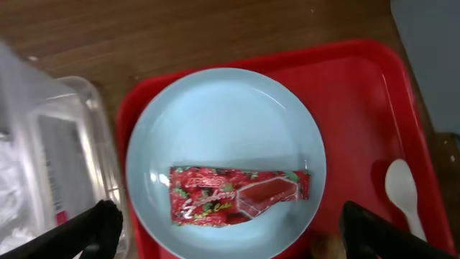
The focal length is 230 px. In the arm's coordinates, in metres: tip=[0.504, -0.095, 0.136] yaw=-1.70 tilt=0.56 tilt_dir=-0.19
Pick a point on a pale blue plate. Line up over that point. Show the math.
Pale blue plate: at (230, 119)
Where the gripper would land: (223, 177)
Error right in the picture ≈ 0.006 m
Error up in the picture ≈ 0.059 m
Picture right, in the arm's axes = (cos(yaw), sin(yaw)) = (cos(-1.70), sin(-1.70)) = (-0.129, -0.992)
Picture up, in the arm's axes = (-sin(yaw), cos(yaw)) = (0.992, -0.129)
Move = error right × picture right + error up × picture up = 0.006 × (-0.129, -0.992) + 0.059 × (0.992, -0.129) = (0.058, -0.014) m
New position = tip + move = (0.504, -0.095) + (0.058, -0.014) = (0.562, -0.109) m
Length of the move = √(0.058² + (-0.014)²) = 0.060 m
Lined up already (within 0.02 m)? 0.060 ≥ 0.02, so no
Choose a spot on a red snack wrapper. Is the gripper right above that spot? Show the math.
Red snack wrapper: at (241, 194)
Where the gripper would land: (223, 177)
Error right in the picture ≈ 0.018 m
Error up in the picture ≈ -0.017 m
Picture right, in the arm's axes = (cos(yaw), sin(yaw)) = (cos(-1.70), sin(-1.70)) = (-0.129, -0.992)
Picture up, in the arm's axes = (-sin(yaw), cos(yaw)) = (0.992, -0.129)
Move = error right × picture right + error up × picture up = 0.018 × (-0.129, -0.992) + (-0.017) × (0.992, -0.129) = (-0.019, -0.016) m
New position = tip + move = (0.504, -0.095) + (-0.019, -0.016) = (0.485, -0.111) m
Length of the move = √((-0.019)² + (-0.016)²) = 0.025 m
Lined up (within 0.02 m)? 0.025 ≥ 0.02, so no
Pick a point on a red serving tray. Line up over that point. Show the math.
Red serving tray: at (348, 86)
Where the gripper would land: (223, 177)
Error right in the picture ≈ 0.136 m
Error up in the picture ≈ 0.098 m
Picture right, in the arm's axes = (cos(yaw), sin(yaw)) = (cos(-1.70), sin(-1.70)) = (-0.129, -0.992)
Picture up, in the arm's axes = (-sin(yaw), cos(yaw)) = (0.992, -0.129)
Move = error right × picture right + error up × picture up = 0.136 × (-0.129, -0.992) + 0.098 × (0.992, -0.129) = (0.080, -0.148) m
New position = tip + move = (0.504, -0.095) + (0.080, -0.148) = (0.584, -0.243) m
Length of the move = √(0.080² + (-0.148)²) = 0.168 m
Lined up already (within 0.02 m)? 0.168 ≥ 0.02, so no
